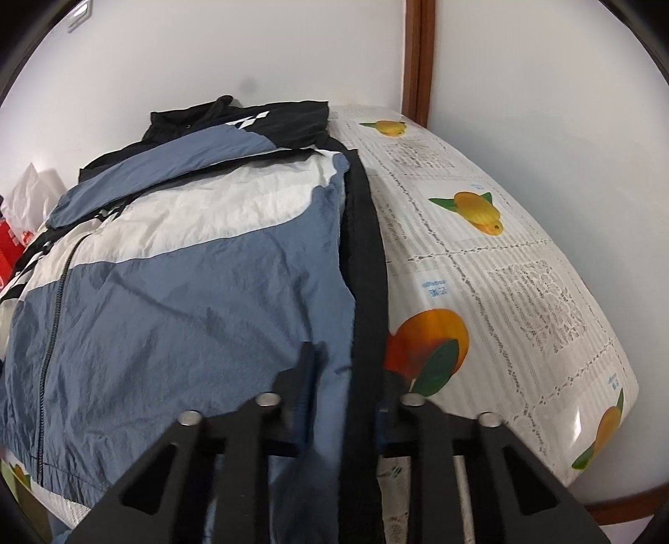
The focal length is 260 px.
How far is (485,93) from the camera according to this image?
32.9cm

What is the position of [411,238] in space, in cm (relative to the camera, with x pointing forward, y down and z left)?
(19.1, -3.3, -5.1)

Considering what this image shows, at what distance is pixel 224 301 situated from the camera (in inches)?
5.50

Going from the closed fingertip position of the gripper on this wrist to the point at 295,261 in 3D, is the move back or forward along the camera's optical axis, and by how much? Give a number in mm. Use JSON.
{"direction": "forward", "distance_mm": 29}

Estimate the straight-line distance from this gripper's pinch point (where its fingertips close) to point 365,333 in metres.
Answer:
0.024

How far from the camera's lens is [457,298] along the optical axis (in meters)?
0.154

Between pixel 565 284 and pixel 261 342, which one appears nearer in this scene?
pixel 261 342

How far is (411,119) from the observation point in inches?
21.43

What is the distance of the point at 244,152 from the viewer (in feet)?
0.842

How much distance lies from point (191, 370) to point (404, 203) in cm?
21.0

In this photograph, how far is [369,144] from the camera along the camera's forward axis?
31.8 centimetres

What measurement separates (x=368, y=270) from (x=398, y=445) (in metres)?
0.092

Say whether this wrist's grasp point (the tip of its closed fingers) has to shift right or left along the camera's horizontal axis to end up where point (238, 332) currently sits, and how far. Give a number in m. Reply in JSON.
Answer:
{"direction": "left", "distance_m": 0.056}

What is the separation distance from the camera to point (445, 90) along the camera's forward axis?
1.415 ft

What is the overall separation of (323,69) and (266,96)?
149 millimetres

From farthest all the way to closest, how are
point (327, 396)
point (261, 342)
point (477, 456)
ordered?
point (261, 342)
point (327, 396)
point (477, 456)

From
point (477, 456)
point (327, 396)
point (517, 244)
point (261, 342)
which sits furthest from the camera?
point (517, 244)

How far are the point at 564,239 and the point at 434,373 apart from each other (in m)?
0.322

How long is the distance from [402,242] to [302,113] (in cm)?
31.3

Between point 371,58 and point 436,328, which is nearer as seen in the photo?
point 436,328

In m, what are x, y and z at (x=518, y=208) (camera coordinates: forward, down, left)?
(0.237, -0.083, -0.197)

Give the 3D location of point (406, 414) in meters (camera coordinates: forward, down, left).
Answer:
(0.072, 0.041, -0.020)

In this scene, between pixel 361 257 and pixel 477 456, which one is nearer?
pixel 477 456

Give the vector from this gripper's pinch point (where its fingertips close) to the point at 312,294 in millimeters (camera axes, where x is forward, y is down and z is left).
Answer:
(13, -30, 18)

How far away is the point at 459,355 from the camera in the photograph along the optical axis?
12.8 cm

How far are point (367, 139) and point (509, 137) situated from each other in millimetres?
246

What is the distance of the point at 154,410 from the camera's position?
0.300ft
